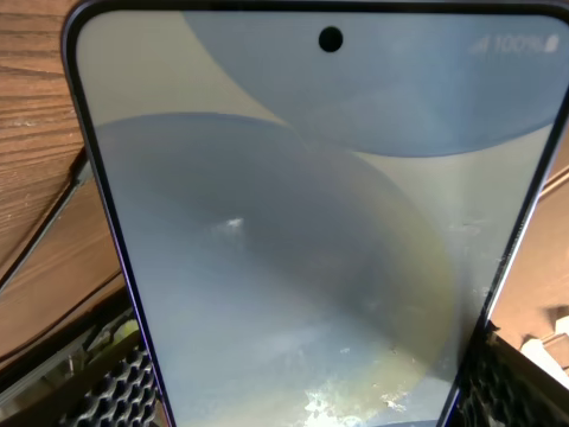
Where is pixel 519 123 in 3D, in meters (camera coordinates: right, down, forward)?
(0.037, -0.014, 0.059)

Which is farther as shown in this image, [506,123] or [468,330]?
[468,330]

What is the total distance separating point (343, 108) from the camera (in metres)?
0.061

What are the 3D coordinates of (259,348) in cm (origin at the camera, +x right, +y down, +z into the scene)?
(-0.6, 3.0, 8.6)

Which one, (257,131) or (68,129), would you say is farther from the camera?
(68,129)

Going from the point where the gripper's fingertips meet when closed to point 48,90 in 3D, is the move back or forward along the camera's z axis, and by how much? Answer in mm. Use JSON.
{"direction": "forward", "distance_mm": 57}

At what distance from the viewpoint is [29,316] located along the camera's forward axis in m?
0.326

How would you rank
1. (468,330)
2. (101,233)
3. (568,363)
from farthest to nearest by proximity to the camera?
1. (568,363)
2. (101,233)
3. (468,330)

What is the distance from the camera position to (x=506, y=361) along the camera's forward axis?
2.98 inches

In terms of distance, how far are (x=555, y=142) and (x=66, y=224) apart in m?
0.266

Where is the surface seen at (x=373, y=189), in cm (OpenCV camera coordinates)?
(1.6, -0.4, 6.7)

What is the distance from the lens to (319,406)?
3.83 inches

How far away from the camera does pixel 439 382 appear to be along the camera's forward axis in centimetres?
9.0

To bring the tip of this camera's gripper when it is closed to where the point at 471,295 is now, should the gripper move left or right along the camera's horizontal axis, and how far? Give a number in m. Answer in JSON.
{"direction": "right", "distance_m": 0.037}

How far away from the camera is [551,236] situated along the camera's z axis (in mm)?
855

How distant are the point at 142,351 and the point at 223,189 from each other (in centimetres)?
5.0

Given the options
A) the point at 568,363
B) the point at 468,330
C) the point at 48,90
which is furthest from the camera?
the point at 568,363

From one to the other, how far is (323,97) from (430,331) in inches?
2.17

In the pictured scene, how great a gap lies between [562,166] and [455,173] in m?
0.933

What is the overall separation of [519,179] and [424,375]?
5.1cm

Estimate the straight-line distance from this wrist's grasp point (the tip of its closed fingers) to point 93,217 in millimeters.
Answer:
229

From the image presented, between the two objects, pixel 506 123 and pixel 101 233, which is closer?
pixel 506 123

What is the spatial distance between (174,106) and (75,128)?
0.487 ft

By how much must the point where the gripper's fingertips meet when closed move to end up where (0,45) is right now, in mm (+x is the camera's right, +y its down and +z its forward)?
(-91, -87, 28)

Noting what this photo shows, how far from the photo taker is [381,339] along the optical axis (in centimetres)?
8.4

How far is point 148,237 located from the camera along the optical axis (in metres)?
0.073

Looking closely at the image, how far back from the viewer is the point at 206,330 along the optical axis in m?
0.083
